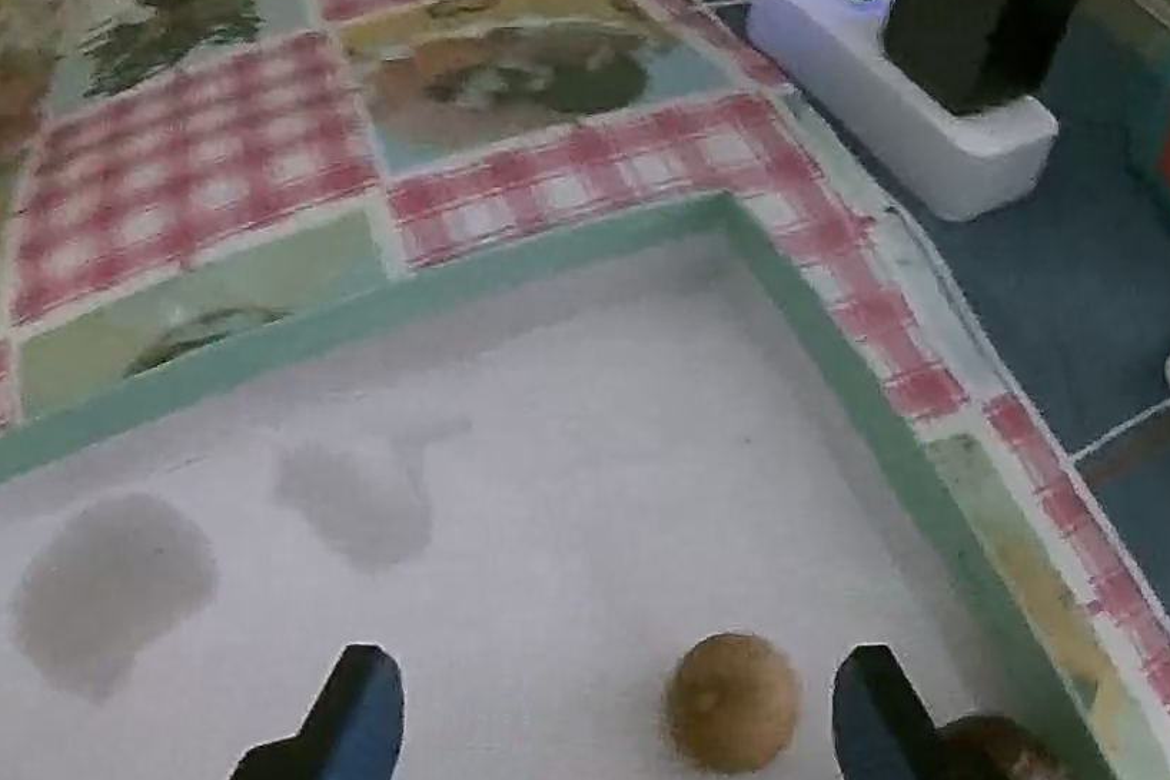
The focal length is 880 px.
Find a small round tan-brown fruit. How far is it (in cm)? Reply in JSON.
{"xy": [730, 704], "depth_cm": 15.4}
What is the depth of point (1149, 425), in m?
0.22
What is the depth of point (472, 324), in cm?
21.4
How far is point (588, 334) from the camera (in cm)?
22.3
